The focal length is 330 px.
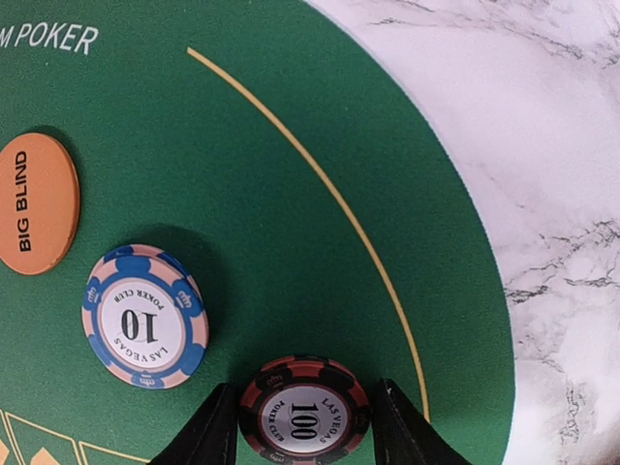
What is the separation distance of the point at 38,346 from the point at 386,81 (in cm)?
15.1

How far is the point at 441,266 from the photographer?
0.094 metres

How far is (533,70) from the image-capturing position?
0.095 meters

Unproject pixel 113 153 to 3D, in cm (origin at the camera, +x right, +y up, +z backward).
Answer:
(-5.8, 2.4, -9.0)

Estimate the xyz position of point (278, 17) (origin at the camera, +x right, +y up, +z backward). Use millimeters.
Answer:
(-7, 66, -90)

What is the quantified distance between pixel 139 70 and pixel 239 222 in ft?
0.196

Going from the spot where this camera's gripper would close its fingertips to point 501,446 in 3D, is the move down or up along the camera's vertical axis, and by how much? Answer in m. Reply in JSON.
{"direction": "down", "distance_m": 0.035}

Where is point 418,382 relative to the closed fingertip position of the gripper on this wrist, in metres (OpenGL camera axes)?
(0.036, 0.003, -0.002)

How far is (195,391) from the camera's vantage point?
94 mm

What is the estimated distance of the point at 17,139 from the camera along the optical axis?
0.283 feet

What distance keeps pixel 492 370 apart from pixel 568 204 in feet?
0.221

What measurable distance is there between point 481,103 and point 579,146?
1.97 inches

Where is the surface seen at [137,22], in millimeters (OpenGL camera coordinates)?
(-56, 70, -89)

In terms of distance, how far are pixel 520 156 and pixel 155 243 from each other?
122mm

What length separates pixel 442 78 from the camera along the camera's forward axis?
0.094 metres

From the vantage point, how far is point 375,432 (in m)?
0.089

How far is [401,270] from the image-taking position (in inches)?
3.69

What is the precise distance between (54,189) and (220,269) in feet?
0.209

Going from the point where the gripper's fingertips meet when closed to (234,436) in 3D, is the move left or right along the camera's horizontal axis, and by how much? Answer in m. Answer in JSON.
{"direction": "left", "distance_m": 0.022}

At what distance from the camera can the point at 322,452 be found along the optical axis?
86 millimetres

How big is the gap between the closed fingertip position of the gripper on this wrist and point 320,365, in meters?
0.016

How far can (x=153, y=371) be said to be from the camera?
8.3cm
